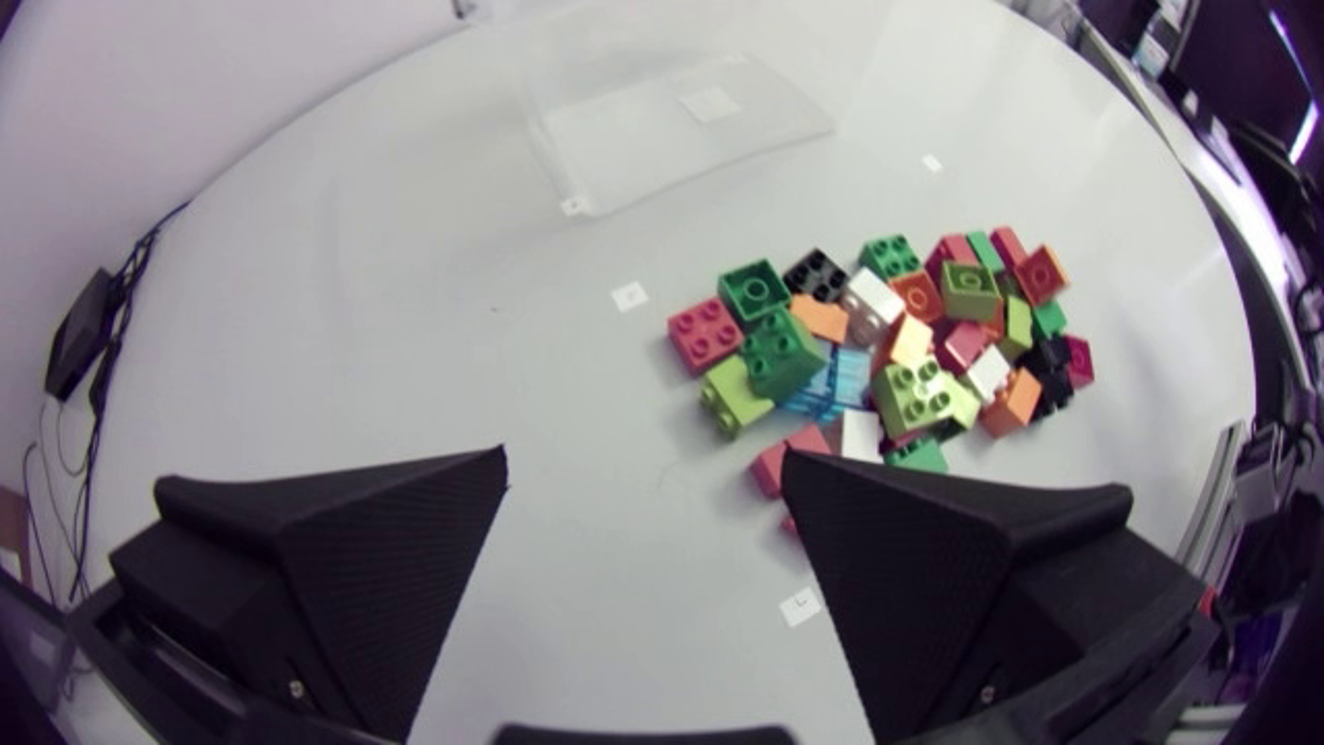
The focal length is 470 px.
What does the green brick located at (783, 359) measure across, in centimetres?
3.4 centimetres

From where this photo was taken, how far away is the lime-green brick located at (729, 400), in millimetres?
217 millimetres

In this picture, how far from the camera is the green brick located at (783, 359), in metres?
0.205 metres

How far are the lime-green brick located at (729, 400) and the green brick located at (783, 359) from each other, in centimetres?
3.2 centimetres

